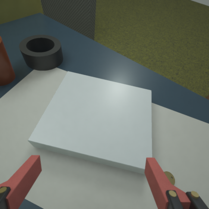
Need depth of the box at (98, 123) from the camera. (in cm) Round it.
27 cm
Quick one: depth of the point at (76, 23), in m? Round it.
1.43 m
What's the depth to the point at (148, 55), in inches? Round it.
64 in
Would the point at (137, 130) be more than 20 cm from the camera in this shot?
Yes
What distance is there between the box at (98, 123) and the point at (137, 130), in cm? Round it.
8 cm
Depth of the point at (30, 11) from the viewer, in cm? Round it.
57 cm
